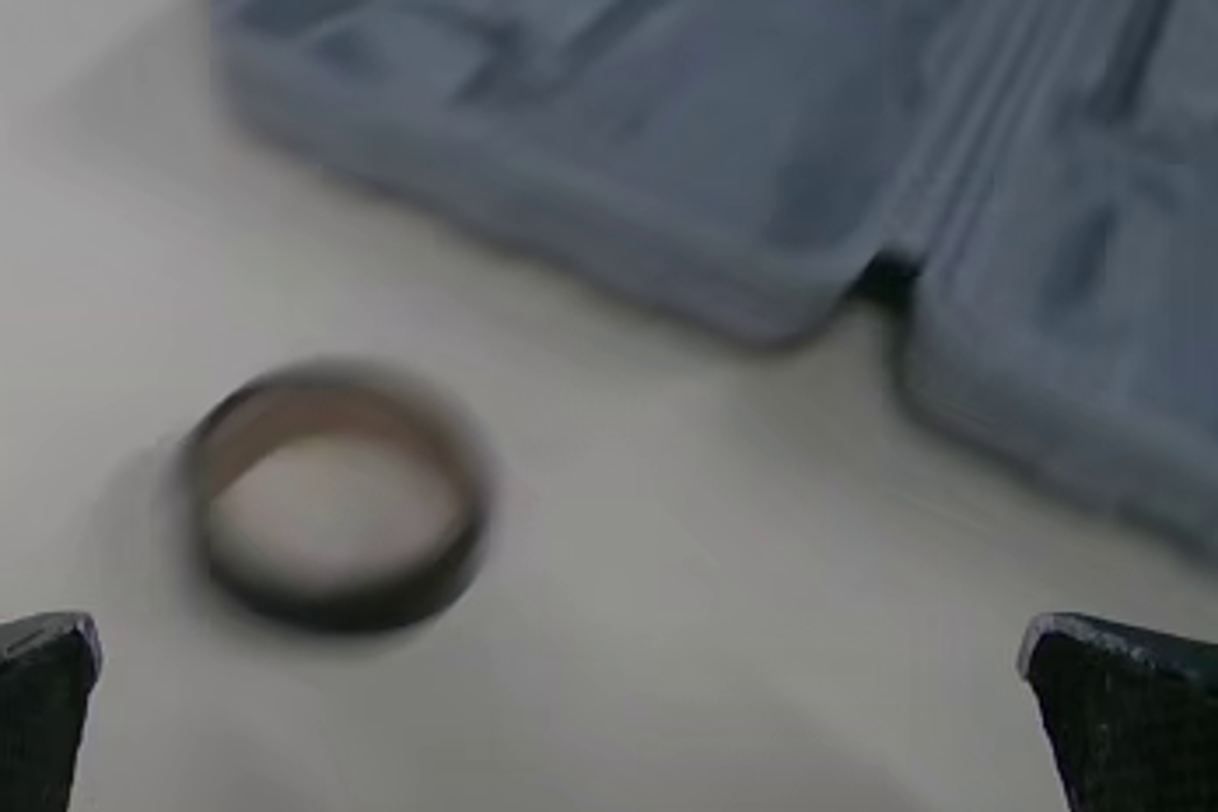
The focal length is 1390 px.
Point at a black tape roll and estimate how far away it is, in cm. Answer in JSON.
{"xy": [313, 400], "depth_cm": 20.4}
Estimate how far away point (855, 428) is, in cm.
21.2
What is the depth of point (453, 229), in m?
0.234
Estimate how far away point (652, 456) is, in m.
0.205
